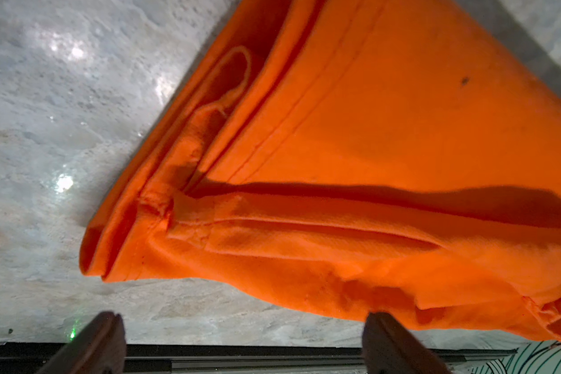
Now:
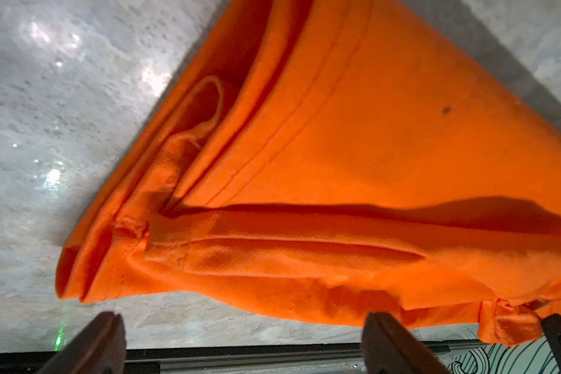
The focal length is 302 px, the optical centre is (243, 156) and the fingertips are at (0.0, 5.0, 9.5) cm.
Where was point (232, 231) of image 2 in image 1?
[253, 213]
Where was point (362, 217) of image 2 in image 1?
[380, 203]
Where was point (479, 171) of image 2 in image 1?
[496, 152]
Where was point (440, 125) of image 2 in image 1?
[459, 96]
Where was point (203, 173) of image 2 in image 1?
[228, 144]
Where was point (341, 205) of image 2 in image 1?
[359, 186]
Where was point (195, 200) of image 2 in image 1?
[219, 174]
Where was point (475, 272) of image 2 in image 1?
[493, 265]
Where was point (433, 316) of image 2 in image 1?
[449, 317]
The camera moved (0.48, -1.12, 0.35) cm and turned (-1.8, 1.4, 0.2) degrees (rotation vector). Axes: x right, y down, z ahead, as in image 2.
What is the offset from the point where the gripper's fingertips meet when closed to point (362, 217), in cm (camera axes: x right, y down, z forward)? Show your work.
Match in image 1: (380, 203)
Lens distortion: small
With the camera's turn undone = (380, 203) rotated by (1.8, -1.4, -0.2) degrees = (371, 192)
Disparity in y = 192 − 217 = -25 px
Pixels from centre = 192 − 156 = 36 px
Depth = (focal length × move down − pixels from centre × move ahead) / disparity = (302 × (-1.12) − 36 × 0.35) / (-25) = (-338.24 − 12.6) / (-25) = -350.84 / (-25) = 14.0 cm
Right of the camera ≈ 5.5 cm
Down from the camera ≈ 2.6 cm
Offset = (right, down, depth) − fingertips = (5.5, 2.6, 14.0) − (0.0, 5.0, 9.5) = (5.5, -2.4, 4.5) cm
If I closed now, would that point be between the fingertips? no
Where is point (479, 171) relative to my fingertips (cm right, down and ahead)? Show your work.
Match in image 1: (496, 152)
Lens distortion: small
With the camera's turn undone = (496, 152) rotated by (1.8, -1.4, -0.2) degrees = (484, 142)
Disparity in y = 142 − 171 = -29 px
Pixels from centre = 142 − 156 = -14 px
Depth = (focal length × move down − pixels from centre × move ahead) / disparity = (302 × (-1.12) − (-14) × 0.35) / (-29) = (-338.24 − (-4.9)) / (-29) = -333.34 / (-29) = 11.5 cm
Right of the camera = (x − centre x) × depth / focal length = (479 − 243) × 11.5 / 302 = 9.0 cm
Down from the camera = (y − centre y) × depth / focal length = (171 − 156) × 11.5 / 302 = 0.6 cm
Offset = (right, down, depth) − fingertips = (9.0, 0.6, 11.5) − (0.0, 5.0, 9.5) = (9.0, -4.4, 2.0) cm
If I closed now, would that point be between the fingertips? no
